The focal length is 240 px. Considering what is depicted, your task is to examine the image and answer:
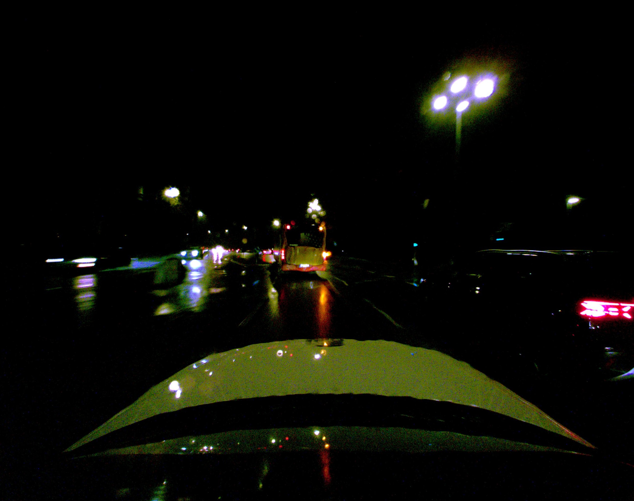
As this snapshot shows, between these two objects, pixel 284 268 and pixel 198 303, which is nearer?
pixel 198 303

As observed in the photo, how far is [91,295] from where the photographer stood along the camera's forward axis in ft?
23.5

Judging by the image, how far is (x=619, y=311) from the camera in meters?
2.16

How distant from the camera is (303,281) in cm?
1291

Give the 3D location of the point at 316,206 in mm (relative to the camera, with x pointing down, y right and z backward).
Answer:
(-7000, -895, -39408)

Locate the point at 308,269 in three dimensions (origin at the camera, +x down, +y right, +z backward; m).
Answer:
(1.11, -0.70, -13.16)

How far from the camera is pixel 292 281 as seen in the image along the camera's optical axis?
42.2 feet

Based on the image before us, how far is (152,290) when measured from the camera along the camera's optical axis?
27.4ft

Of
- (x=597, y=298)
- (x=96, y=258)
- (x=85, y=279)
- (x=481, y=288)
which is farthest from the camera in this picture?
(x=96, y=258)

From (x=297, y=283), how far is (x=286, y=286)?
646 millimetres

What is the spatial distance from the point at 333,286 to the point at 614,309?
8.15 metres

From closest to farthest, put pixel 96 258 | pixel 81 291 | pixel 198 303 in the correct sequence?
pixel 198 303, pixel 81 291, pixel 96 258

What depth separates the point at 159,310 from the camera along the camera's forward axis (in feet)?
19.2

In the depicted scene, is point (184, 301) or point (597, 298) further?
point (184, 301)

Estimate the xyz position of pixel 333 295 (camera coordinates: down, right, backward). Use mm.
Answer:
(1569, 407, -8138)

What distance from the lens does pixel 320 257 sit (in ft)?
43.4

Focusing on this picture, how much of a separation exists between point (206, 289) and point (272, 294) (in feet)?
8.93

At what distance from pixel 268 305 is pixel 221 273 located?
29.3 feet

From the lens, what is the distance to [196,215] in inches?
1539

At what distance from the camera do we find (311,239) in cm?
1320

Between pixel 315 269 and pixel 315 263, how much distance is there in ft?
1.17

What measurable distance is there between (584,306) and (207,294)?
8.46 meters
